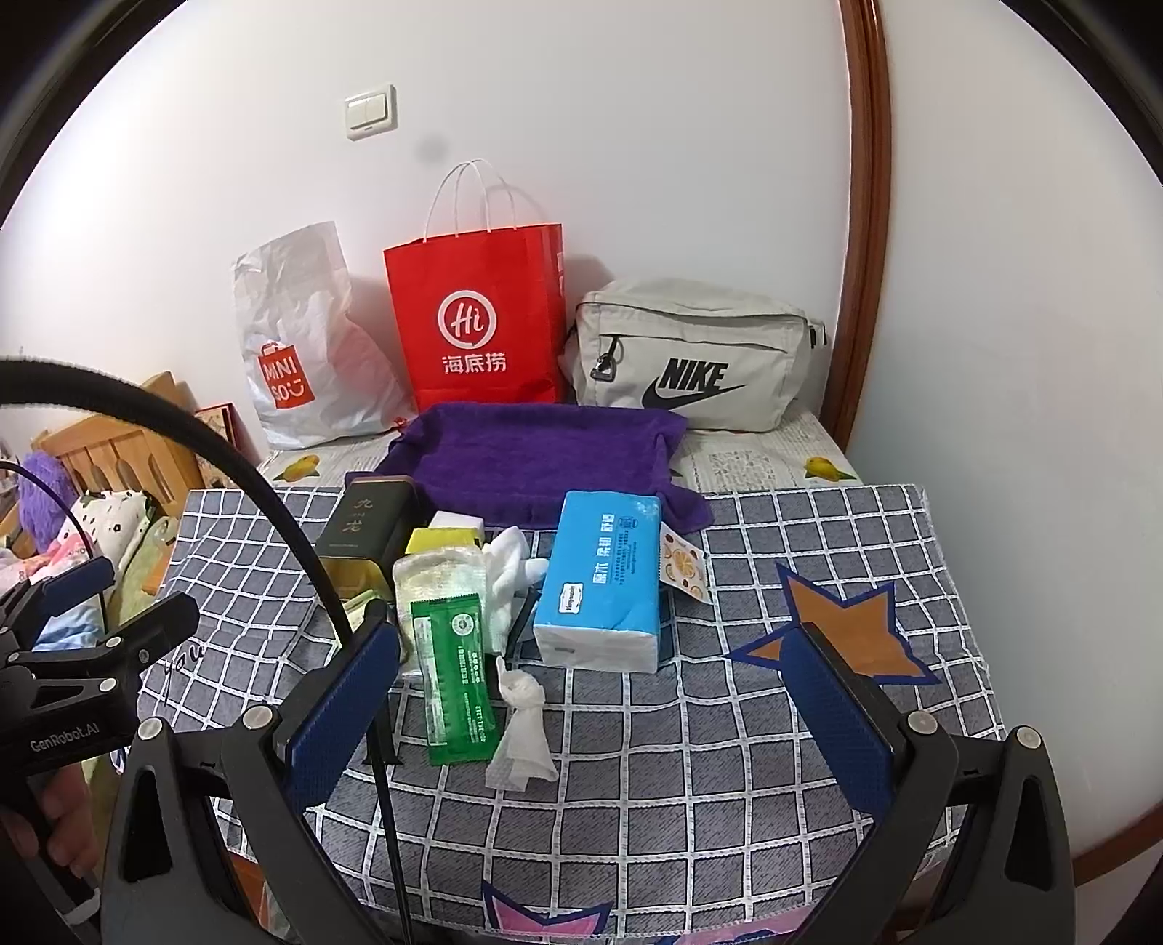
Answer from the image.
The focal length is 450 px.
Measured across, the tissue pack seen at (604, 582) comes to 0.09 metres.
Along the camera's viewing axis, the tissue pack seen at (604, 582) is 0.32 metres out.
